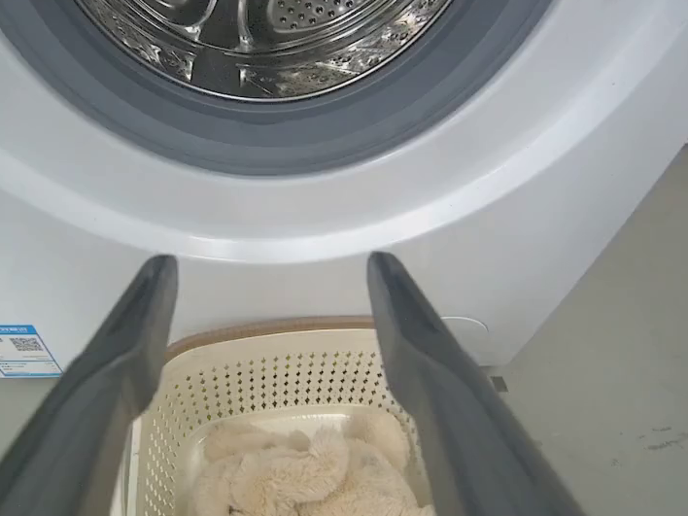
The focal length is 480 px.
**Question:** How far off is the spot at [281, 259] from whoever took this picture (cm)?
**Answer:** 40.5 cm

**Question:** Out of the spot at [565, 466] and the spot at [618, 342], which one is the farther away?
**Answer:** the spot at [618, 342]

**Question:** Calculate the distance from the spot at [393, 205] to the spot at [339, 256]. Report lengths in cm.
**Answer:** 6.2 cm

